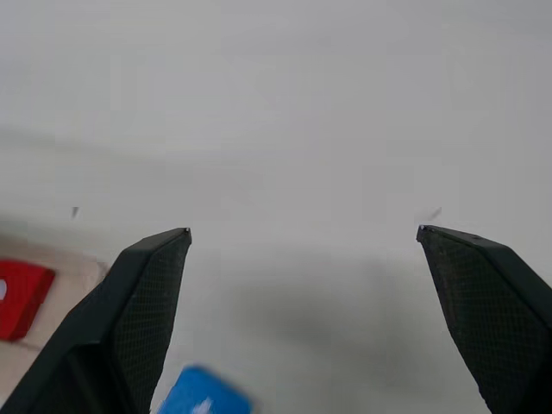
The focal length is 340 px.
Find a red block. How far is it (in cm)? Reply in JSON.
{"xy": [28, 280], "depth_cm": 15.8}
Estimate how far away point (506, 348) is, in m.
0.066
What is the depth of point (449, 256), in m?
0.087
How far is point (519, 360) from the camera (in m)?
0.062
